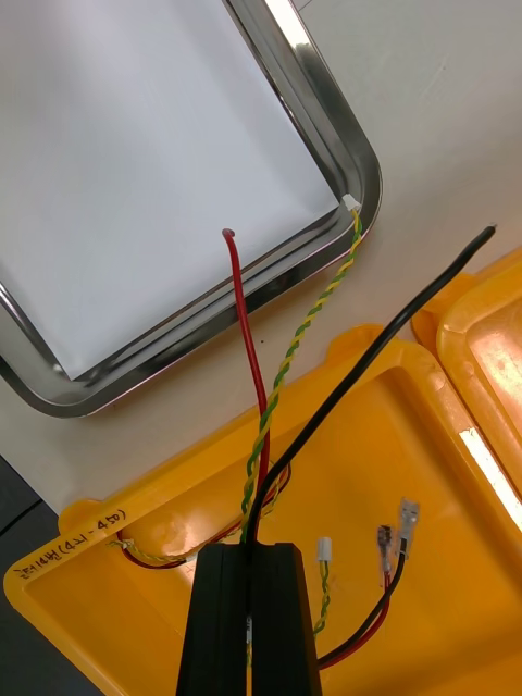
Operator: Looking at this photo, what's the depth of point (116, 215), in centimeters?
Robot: 26.5
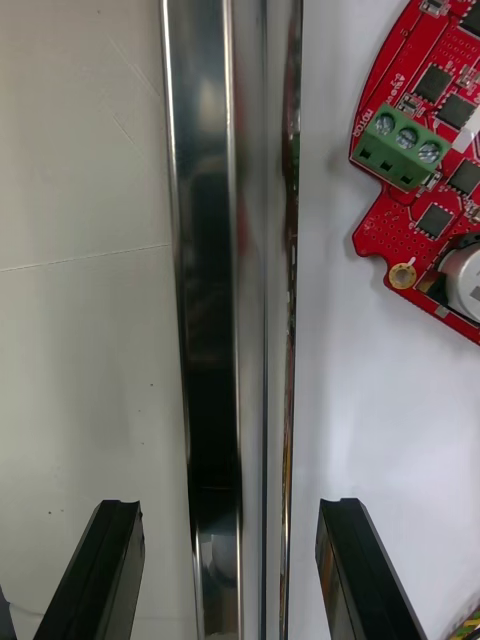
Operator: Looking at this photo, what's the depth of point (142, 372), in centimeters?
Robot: 10.9
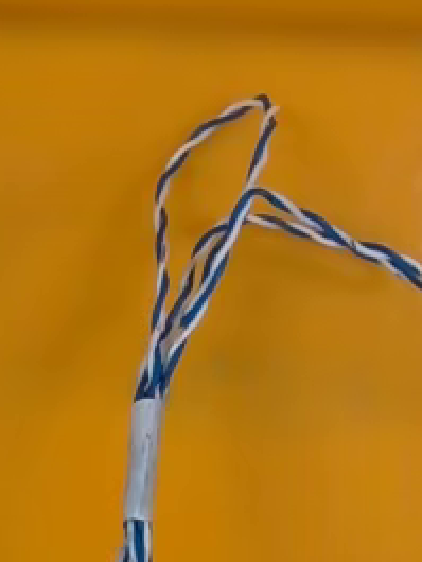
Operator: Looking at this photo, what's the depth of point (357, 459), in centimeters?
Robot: 16.8
